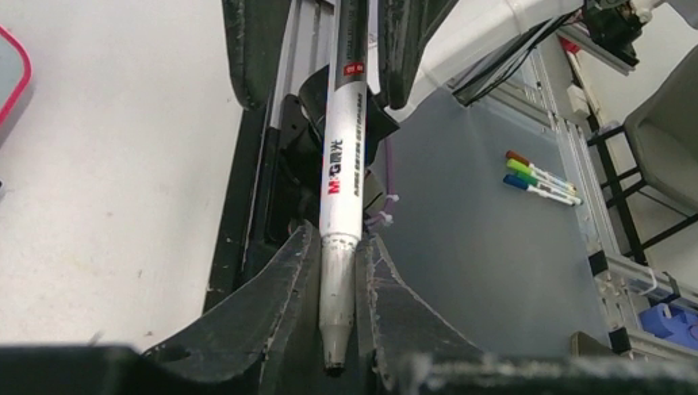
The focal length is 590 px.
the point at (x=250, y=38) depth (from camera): 0.140 metres.
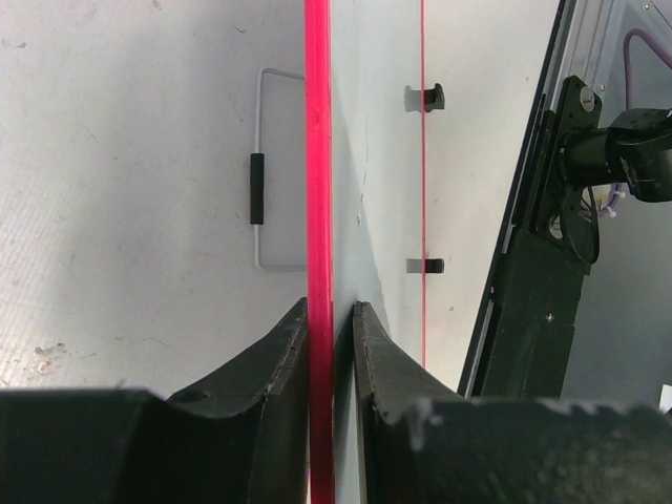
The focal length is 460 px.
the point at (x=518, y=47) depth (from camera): 0.488 metres.
